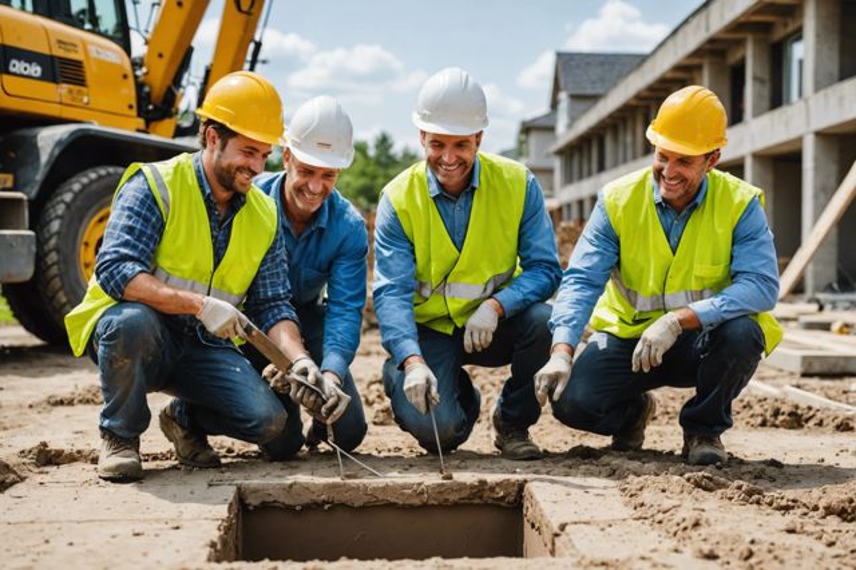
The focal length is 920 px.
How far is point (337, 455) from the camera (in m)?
3.766
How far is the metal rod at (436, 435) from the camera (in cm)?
382.5
